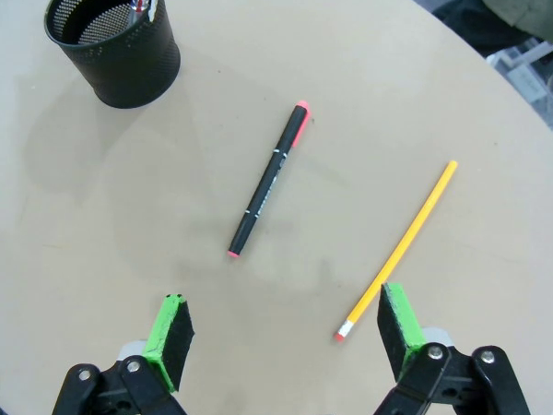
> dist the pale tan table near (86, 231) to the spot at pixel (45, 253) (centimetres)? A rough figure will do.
4
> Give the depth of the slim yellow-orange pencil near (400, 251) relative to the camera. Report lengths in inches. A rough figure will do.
10
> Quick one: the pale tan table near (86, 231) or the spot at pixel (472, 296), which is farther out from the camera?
spot at pixel (472, 296)
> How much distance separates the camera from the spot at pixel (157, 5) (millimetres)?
162
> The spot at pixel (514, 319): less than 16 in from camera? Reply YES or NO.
YES
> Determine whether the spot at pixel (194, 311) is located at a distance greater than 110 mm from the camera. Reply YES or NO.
YES
